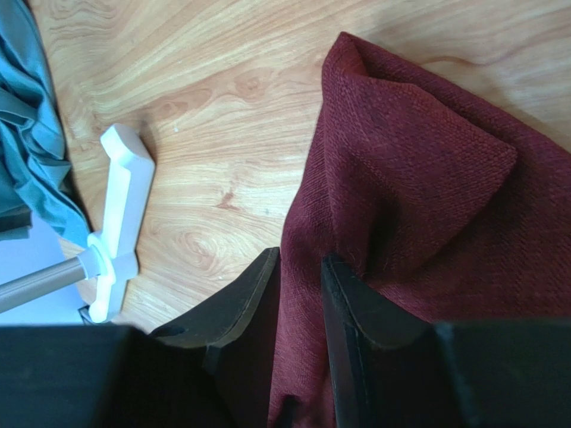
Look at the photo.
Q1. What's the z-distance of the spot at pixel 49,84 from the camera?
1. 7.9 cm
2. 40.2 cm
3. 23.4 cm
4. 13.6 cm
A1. 2

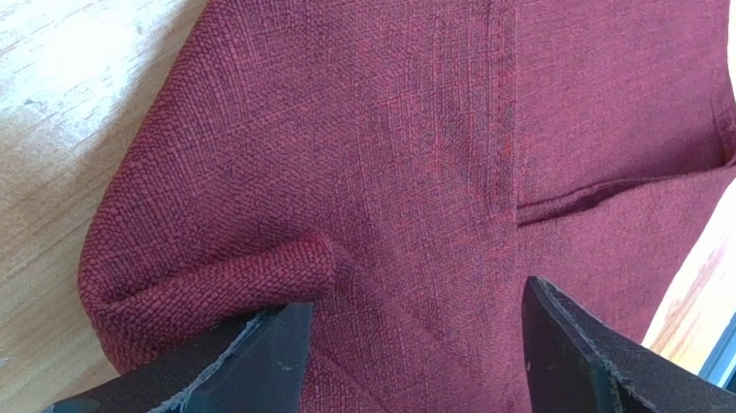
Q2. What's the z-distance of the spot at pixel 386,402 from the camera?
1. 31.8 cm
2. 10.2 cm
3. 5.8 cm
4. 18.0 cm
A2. 4

